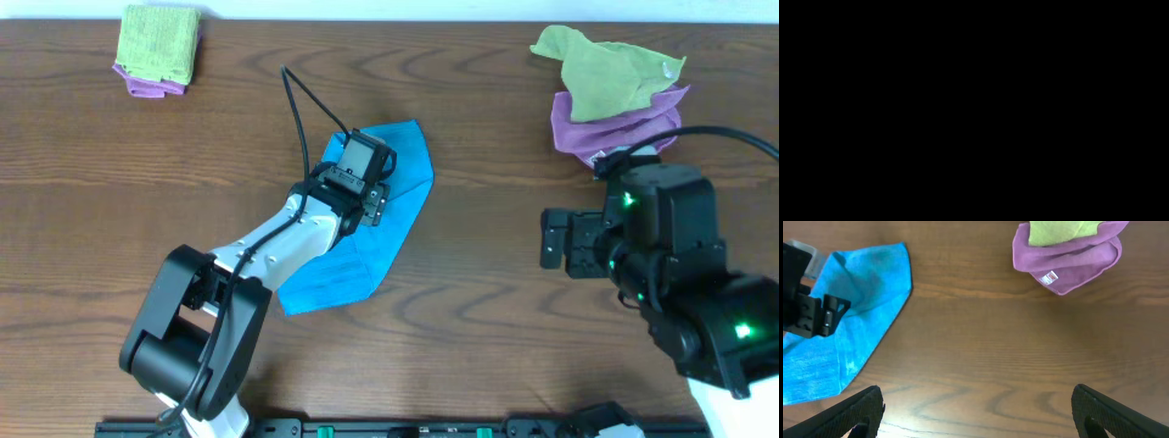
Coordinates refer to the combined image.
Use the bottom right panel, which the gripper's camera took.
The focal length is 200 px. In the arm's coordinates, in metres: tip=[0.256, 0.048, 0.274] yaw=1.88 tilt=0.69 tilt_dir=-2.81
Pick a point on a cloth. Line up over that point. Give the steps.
Cloth: at (856, 348)
Spot straight below the gripper: (978, 386)
Error right in the picture ≈ -0.240 m
Error up in the picture ≈ 0.070 m
Picture right, in the arm's axes = (cos(yaw), sin(yaw)) = (cos(1.88), sin(1.88)) = (-0.304, 0.953)
Picture up, in the arm's axes = (-sin(yaw), cos(yaw)) = (-0.953, -0.304)
Move = error right × picture right + error up × picture up = -0.240 × (-0.304, 0.953) + 0.070 × (-0.953, -0.304) = (0.006, -0.250) m
Goal = tip + move = (0.256, 0.048) + (0.006, -0.250) = (0.262, -0.202) m
Distance to move = √(0.006² + (-0.250)²) = 0.250 m
Lined up before the move (within 0.02 m)? 0.250 ≥ 0.02, so no
